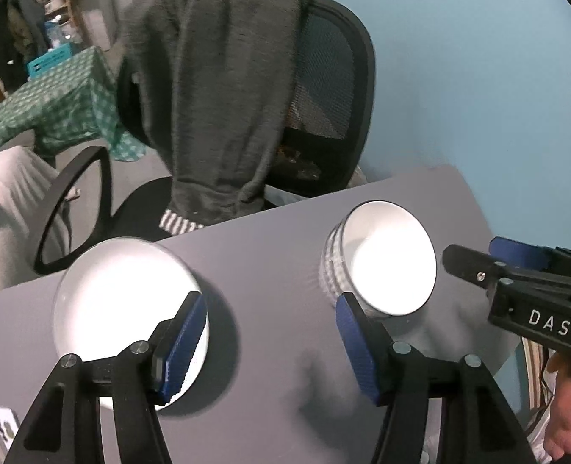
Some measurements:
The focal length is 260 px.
### Range to pixel (x=414, y=108), in centimeters? Digits only.
47.5

### Tell me if pixel (x=362, y=396) is nearer to the camera than 10 centimeters. True or false?
False.

### Is pixel (x=61, y=147) nearer to the point the photo was taken from than pixel (x=289, y=292)? True or false?
False.

### Check whether the distance from the camera to pixel (x=337, y=154) is below 95 centimeters. True or false?
True.

### Give me the depth of pixel (x=469, y=81). Report lengths in centimeters. Digits only.
31.7

### Check whether the distance from the camera to pixel (x=336, y=416) is below 40 centimeters. True or false?
True.

